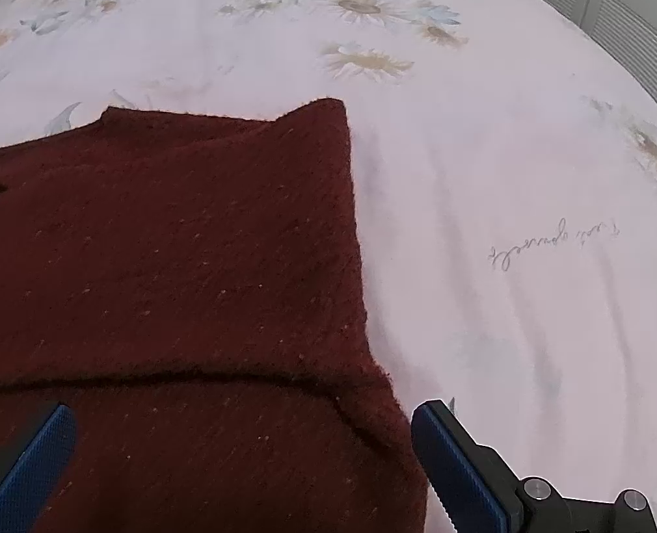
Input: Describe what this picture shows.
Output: A gripper with blue-padded fingers is over a dark reddish-brown cloth lying on a pale sheet printed with flowers and some script writing.
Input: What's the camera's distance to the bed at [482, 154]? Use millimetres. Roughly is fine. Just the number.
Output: 269
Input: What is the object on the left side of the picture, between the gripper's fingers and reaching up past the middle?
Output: A dark reddish-brown cloth
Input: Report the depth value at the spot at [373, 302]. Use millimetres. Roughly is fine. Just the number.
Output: 198
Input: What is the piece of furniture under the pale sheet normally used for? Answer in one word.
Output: Sleeping
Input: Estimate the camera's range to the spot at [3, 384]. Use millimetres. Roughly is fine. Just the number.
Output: 148
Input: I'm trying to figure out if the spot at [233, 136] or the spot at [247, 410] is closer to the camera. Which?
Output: spot at [247, 410]
